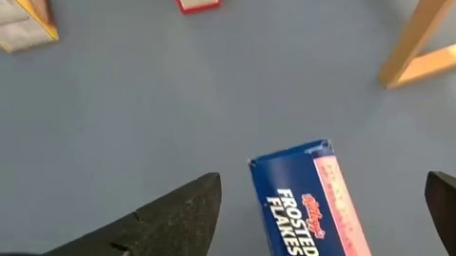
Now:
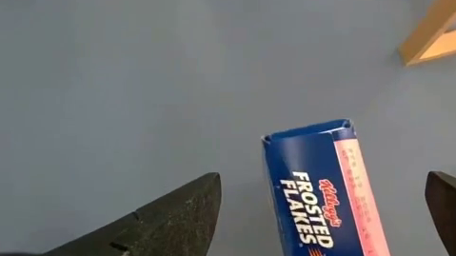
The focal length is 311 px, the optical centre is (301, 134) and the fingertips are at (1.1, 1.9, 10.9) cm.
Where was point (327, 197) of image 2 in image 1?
[311, 211]
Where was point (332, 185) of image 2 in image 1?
[314, 199]
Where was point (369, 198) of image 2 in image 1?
[350, 209]
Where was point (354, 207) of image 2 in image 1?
[336, 219]
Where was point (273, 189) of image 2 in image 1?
[261, 208]
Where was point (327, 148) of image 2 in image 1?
[307, 166]
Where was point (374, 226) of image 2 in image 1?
[356, 235]
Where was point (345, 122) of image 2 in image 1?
[323, 142]
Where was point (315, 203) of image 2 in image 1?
[300, 217]
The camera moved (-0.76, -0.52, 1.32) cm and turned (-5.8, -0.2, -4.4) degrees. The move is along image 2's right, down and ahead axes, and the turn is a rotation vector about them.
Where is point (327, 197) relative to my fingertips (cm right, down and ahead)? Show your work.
Match in image 1: (311, 211)
Lens distortion: small
Corrected for the turn = (311, 211) rotated by (5.8, 0.2, 4.4) degrees = (307, 179)
Parallax in x = 307 - 327 = -20 px
Pixels from centre = 307 - 301 = 6 px
Depth = (focal length * move right - pixels from centre * move ahead) / parallax = (311 * (-0.76) - 6 * 1.32) / (-20) = (-236.36 - 7.92) / (-20) = -244.28 / (-20) = 12.2 cm
Right of the camera = (x - centre x) * depth / focal length = (327 - 301) * 12.2 / 311 = 1.0 cm
Down from the camera = (y - centre y) * depth / focal length = (197 - 134) * 12.2 / 311 = 2.5 cm
From the fingertips = (right, down, depth) - fingertips = (1.0, 2.5, 12.2) - (1.1, 1.9, 10.9) = (-0.1, 0.6, 1.3) cm
Would the fingertips close on that exact spot? maybe
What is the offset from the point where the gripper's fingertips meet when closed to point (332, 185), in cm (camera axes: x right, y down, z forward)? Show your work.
Match in image 1: (314, 199)
Lens distortion: small
Corrected for the turn = (314, 199) rotated by (5.8, 0.2, 4.4) degrees = (311, 168)
Parallax in x = 311 - 332 = -21 px
Pixels from centre = 311 - 301 = 10 px
Depth = (focal length * move right - pixels from centre * move ahead) / parallax = (311 * (-0.76) - 10 * 1.32) / (-21) = (-236.36 - 13.2) / (-21) = -249.56 / (-21) = 11.9 cm
Right of the camera = (x - centre x) * depth / focal length = (332 - 301) * 11.9 / 311 = 1.2 cm
Down from the camera = (y - centre y) * depth / focal length = (185 - 134) * 11.9 / 311 = 2.0 cm
From the fingertips = (right, down, depth) - fingertips = (1.2, 2.0, 11.9) - (1.1, 1.9, 10.9) = (0.1, 0.1, 1.0) cm
Would the fingertips close on that exact spot? maybe
